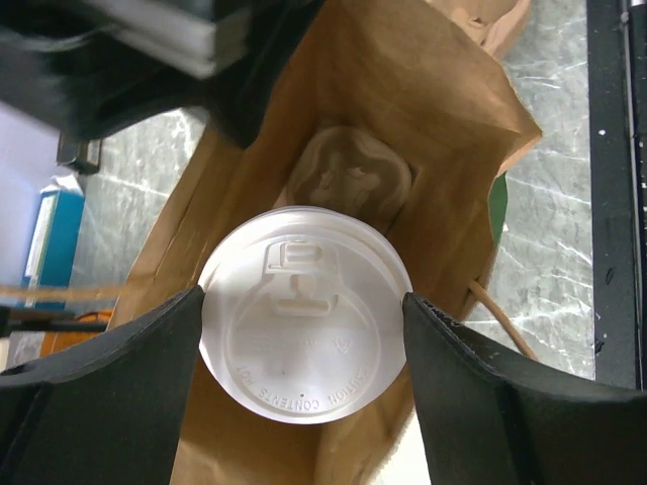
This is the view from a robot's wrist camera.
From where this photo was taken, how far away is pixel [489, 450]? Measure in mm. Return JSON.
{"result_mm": 68}

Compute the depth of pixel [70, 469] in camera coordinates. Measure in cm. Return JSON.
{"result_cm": 6.7}

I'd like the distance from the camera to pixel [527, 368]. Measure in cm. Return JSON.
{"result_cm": 7.4}

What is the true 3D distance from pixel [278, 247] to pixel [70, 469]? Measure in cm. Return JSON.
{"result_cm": 8.6}

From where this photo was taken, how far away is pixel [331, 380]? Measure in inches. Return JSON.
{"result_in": 5.9}

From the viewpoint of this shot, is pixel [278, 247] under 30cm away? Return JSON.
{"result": true}

